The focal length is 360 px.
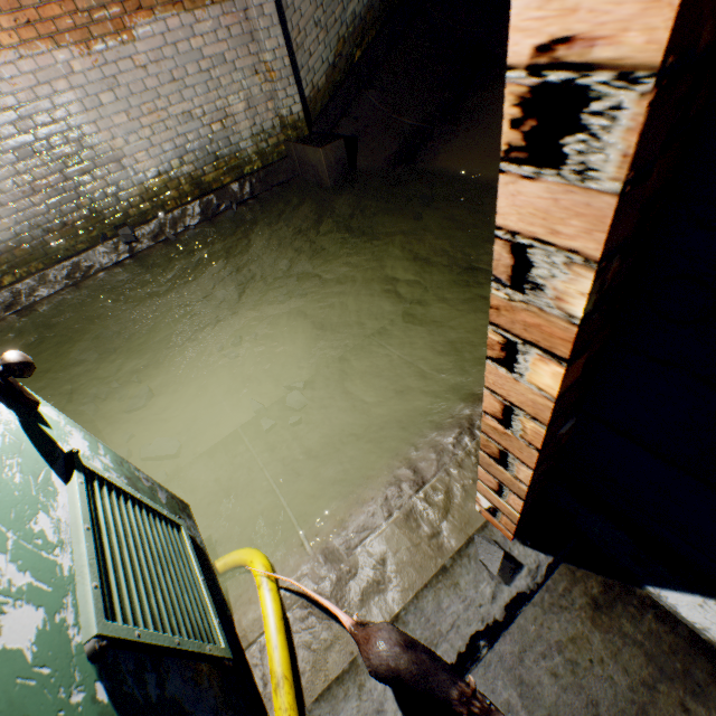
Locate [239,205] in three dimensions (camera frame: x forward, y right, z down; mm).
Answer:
(4676, -1542, -1995)

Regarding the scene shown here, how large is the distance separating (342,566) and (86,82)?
4.77m

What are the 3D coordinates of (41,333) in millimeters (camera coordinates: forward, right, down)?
(3795, -3350, -255)

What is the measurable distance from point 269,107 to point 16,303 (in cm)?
369

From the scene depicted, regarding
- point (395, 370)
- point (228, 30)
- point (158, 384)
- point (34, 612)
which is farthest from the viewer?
point (228, 30)

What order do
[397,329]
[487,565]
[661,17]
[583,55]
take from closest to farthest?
1. [661,17]
2. [583,55]
3. [487,565]
4. [397,329]

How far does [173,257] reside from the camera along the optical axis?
430 cm

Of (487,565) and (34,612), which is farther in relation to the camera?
(487,565)

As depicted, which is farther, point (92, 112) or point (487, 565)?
point (92, 112)

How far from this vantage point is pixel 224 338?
358cm

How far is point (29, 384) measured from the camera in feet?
10.2

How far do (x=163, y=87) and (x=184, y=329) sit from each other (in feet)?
8.51

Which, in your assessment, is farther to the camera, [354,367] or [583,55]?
[354,367]

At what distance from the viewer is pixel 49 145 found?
3514mm

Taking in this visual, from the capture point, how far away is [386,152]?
4.62m

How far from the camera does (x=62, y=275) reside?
399cm

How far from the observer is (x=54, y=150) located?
355 centimetres

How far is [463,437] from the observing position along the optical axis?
180cm

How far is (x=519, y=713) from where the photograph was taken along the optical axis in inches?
45.0

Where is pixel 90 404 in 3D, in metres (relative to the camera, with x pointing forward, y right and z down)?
(3.22, -2.41, 0.42)

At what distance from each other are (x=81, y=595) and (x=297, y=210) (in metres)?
4.64

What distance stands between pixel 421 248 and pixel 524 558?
320 cm

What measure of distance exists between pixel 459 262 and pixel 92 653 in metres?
3.60
